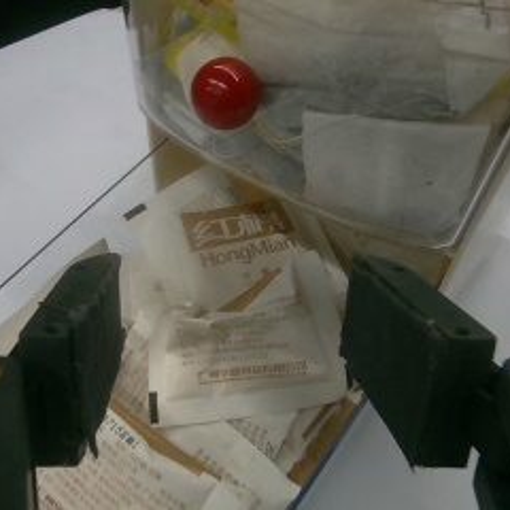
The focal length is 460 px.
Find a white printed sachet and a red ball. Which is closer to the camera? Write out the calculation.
White printed sachet: at (245, 364), depth ~ 15.8 cm
Red ball: at (226, 81), depth ~ 10.9 cm
Depths: 10.9 < 15.8
Closer to the camera: red ball
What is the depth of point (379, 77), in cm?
9.7
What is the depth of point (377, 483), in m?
0.177
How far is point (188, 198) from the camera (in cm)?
19.0
